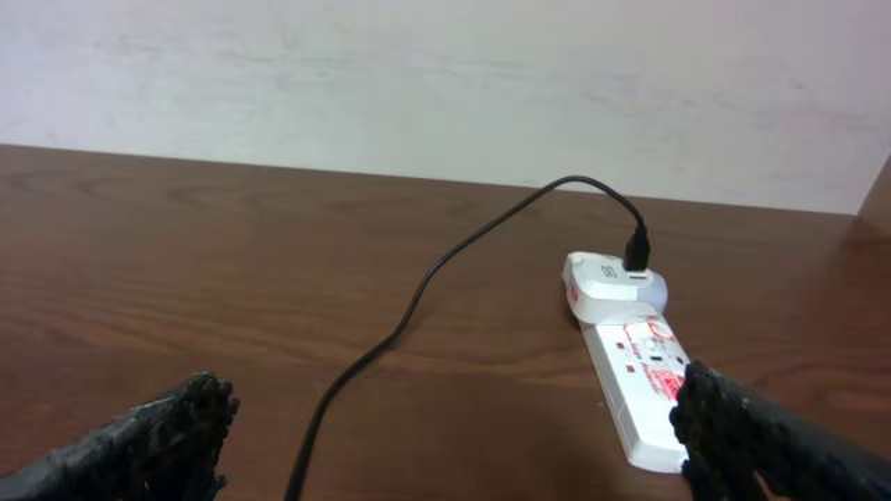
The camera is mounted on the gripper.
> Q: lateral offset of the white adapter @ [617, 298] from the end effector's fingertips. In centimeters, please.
12.6 cm right.
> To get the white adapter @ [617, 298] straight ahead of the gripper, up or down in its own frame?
Down.
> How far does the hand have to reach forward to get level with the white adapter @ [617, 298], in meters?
Roughly 0.212 m.
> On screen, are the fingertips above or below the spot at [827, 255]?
Below.
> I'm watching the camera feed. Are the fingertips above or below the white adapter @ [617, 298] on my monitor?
Below.
